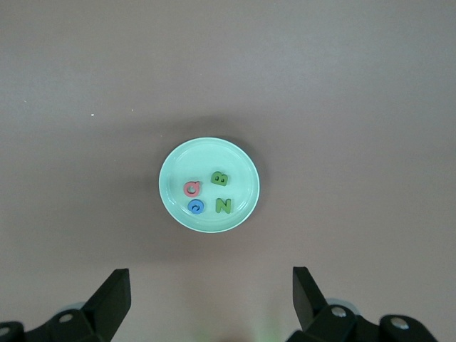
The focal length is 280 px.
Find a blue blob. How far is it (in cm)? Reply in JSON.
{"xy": [195, 206], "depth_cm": 57.1}
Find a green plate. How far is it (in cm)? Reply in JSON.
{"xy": [212, 162], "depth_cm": 54.7}
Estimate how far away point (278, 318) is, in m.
0.65
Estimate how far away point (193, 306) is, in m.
0.65
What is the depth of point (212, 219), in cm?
57.8
